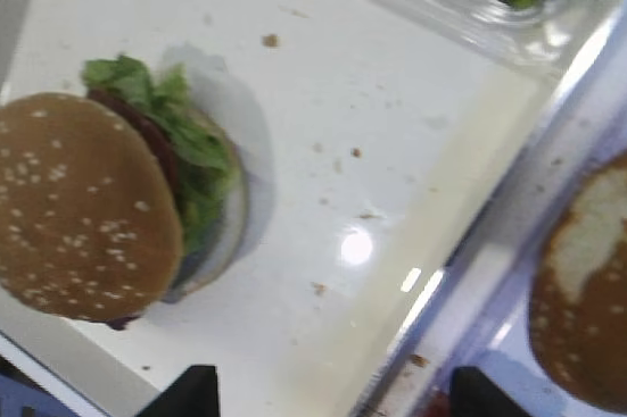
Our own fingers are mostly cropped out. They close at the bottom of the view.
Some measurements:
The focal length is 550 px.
lateral correction for the tray at pixel (x=376, y=156): right
TCP to the tray at pixel (x=376, y=156) along tool axis: 5.0 inches
